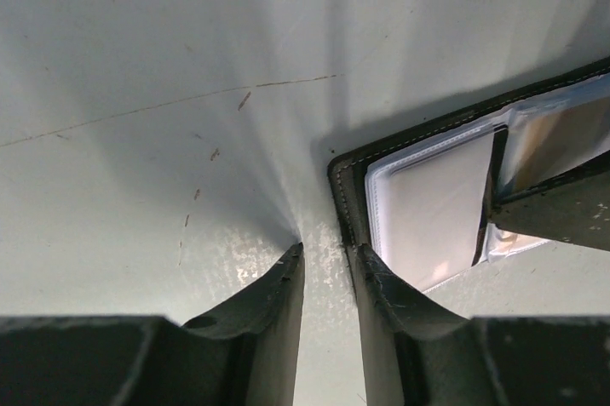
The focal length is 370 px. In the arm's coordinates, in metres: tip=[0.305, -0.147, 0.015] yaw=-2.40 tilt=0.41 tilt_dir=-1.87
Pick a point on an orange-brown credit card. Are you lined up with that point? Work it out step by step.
Orange-brown credit card: pixel (564, 136)
Spot straight below the gripper: (323, 242)
Offset right in the image ≈ 0.102 m
Offset up in the image ≈ 0.036 m
Image right, in the arm's axes = (cos(yaw), sin(yaw)) = (cos(-2.40), sin(-2.40)) = (-0.737, -0.675)
Image up, in the arm's axes = (-sin(yaw), cos(yaw)) = (0.675, -0.737)
Move = offset right × image right + offset up × image up = 0.102 × (-0.737, -0.675) + 0.036 × (0.675, -0.737) = (-0.051, -0.095) m
Goal = tip + move = (0.305, -0.147) + (-0.051, -0.095) = (0.254, -0.242) m
Distance to move = √((-0.051)² + (-0.095)²) = 0.108 m
Lined up (within 0.02 m)? 0.108 ≥ 0.02, so no
